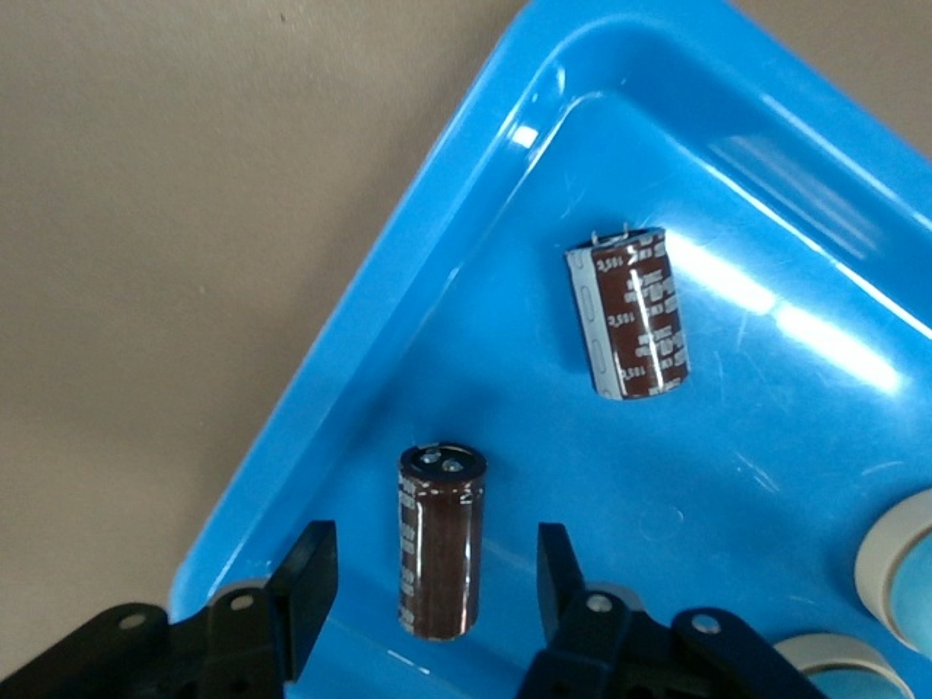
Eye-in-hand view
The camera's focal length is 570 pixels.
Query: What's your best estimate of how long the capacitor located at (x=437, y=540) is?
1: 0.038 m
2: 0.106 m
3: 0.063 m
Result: 3
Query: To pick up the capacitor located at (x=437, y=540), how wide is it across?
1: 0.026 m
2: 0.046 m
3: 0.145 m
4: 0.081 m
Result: 1
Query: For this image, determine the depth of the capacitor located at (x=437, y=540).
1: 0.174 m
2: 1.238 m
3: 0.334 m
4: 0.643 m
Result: 1
